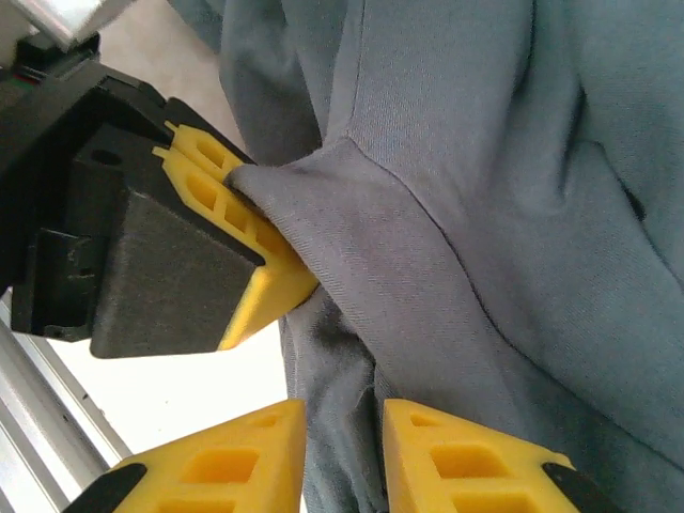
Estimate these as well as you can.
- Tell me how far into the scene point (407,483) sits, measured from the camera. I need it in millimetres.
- about 63 mm
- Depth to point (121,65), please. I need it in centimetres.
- about 25.0 cm
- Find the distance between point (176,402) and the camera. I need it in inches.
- about 7.8 in
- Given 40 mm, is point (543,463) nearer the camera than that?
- no
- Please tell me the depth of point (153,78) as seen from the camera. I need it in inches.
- about 9.5 in
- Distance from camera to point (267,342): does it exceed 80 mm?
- yes
